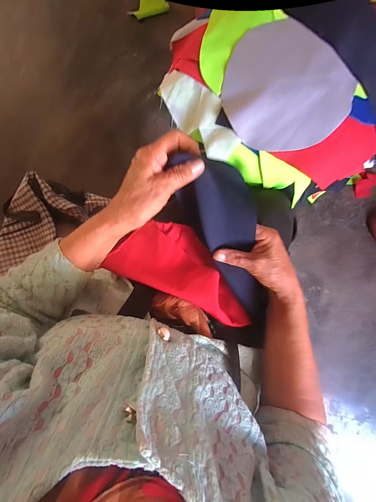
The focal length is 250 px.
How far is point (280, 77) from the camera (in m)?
0.360
